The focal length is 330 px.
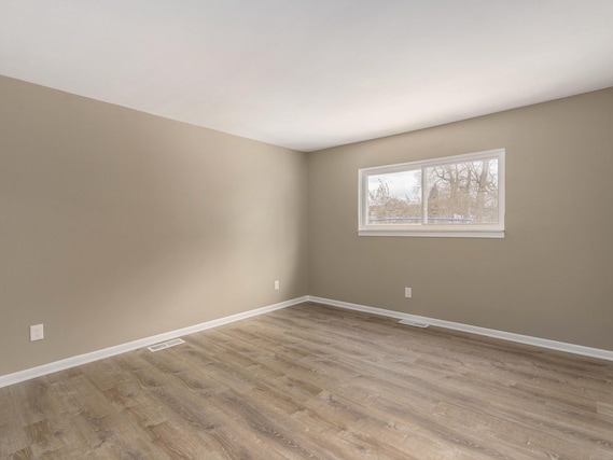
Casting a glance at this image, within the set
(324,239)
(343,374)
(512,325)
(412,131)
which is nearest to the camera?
(343,374)

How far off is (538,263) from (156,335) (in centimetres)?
388

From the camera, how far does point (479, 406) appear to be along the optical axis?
6.92ft

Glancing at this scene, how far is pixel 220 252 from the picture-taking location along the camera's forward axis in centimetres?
399

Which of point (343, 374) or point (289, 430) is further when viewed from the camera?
point (343, 374)

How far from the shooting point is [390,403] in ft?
7.13

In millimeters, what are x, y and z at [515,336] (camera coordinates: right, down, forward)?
(2103, 1073, 3256)

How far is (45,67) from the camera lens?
2.38 m

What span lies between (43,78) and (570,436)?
4.28 meters

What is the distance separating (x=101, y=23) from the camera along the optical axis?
187cm

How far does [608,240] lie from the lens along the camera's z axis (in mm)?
2769

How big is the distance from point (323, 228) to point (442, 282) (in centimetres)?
189

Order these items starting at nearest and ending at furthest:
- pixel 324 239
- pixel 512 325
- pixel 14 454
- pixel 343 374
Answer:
pixel 14 454 < pixel 343 374 < pixel 512 325 < pixel 324 239

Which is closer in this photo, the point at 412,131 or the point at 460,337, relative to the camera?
the point at 460,337

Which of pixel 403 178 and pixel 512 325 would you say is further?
pixel 403 178

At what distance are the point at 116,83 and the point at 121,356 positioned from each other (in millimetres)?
2391

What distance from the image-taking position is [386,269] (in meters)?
4.26

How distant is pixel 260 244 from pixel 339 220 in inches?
47.6

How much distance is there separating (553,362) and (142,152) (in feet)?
13.9

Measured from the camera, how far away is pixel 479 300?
11.4 feet

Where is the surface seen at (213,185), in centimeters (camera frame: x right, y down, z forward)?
(-111, -53, 391)

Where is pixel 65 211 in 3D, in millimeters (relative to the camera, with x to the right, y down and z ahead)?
(-2051, -156, 2783)

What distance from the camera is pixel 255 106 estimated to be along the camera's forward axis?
3.15 metres
